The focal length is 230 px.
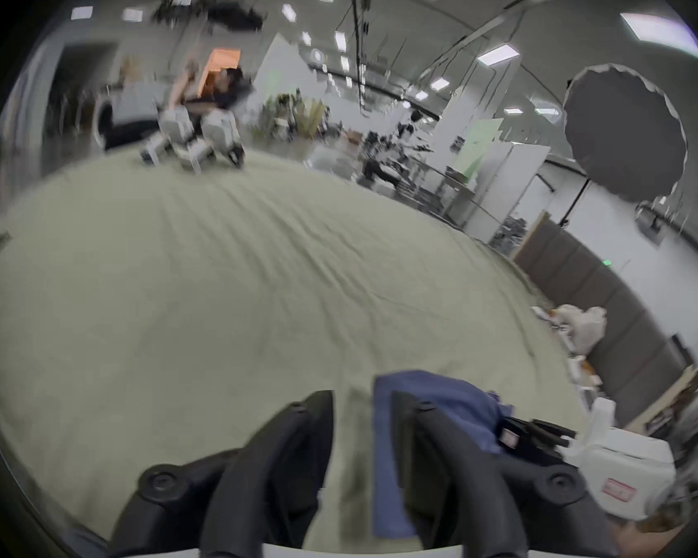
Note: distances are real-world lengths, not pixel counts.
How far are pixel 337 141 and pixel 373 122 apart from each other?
1170 mm

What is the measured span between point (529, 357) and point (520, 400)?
0.177m

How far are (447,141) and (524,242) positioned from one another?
5.014m

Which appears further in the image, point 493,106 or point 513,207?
point 493,106

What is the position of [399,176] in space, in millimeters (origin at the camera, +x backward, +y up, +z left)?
(-3792, 1805, -853)

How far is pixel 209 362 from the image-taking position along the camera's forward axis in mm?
174

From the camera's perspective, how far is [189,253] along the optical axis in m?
0.268

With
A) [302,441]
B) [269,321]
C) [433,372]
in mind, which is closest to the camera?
[302,441]

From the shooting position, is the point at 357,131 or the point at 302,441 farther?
the point at 357,131

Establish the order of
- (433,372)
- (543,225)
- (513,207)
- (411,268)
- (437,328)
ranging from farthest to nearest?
(513,207), (543,225), (411,268), (437,328), (433,372)

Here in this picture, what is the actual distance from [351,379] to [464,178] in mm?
4087

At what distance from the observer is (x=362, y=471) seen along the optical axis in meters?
0.148

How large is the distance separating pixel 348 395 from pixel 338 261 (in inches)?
9.29

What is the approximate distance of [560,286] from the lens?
2.706ft

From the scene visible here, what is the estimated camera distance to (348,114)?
552.8cm

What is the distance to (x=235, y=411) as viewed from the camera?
15.2cm

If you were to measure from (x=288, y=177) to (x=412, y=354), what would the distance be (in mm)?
656

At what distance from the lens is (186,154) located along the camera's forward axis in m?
0.472

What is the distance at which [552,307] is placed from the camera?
0.819 metres

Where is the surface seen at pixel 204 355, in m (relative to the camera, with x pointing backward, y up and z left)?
(-0.177, -0.066, 0.130)

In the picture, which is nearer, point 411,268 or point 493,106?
point 411,268

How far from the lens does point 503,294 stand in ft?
2.105

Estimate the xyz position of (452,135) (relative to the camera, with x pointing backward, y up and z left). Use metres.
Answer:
(-4.702, 3.591, -2.468)
